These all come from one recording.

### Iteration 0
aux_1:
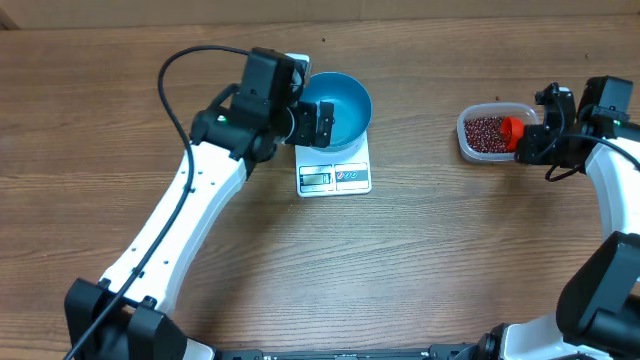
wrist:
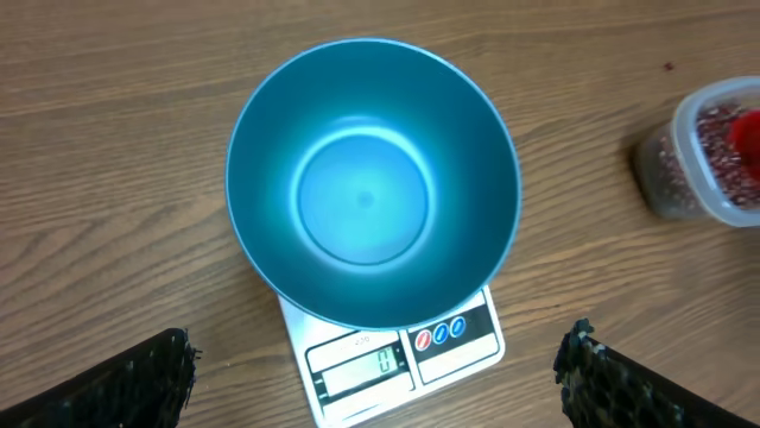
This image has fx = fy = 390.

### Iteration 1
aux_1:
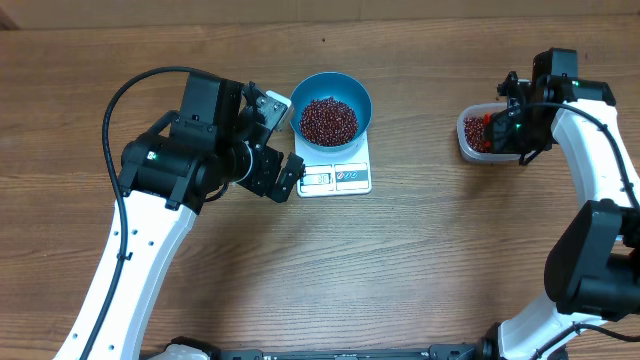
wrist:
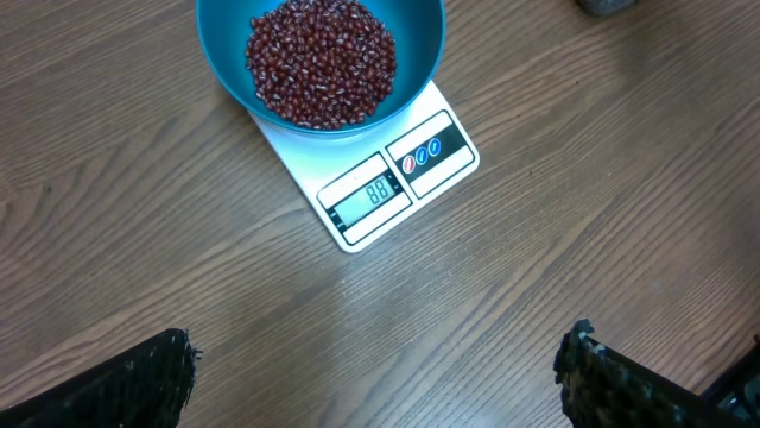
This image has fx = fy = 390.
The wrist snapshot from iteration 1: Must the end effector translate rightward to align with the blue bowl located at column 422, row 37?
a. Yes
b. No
a

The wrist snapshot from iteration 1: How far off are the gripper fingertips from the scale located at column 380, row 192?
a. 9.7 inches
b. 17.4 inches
a

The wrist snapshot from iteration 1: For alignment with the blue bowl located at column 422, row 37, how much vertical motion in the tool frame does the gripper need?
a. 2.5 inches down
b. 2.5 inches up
b

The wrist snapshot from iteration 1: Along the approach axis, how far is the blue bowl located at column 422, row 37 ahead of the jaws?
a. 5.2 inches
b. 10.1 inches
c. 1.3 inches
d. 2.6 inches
b

